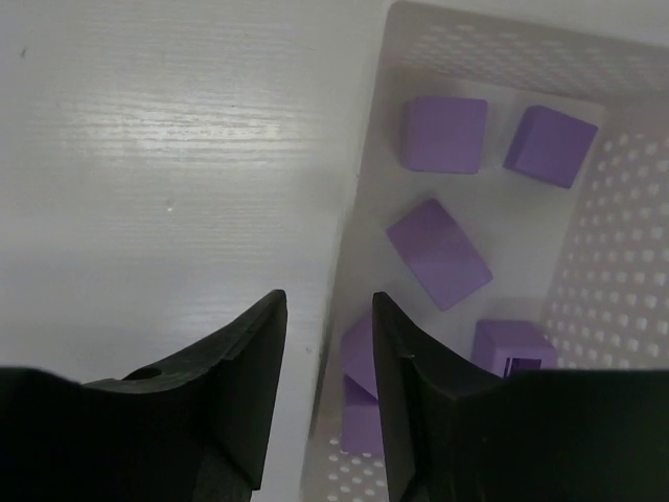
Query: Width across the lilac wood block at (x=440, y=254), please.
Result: 0.030m
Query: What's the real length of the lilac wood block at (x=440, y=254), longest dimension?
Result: 0.050m
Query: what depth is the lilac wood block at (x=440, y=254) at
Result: 0.192m
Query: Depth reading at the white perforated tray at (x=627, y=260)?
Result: 0.173m
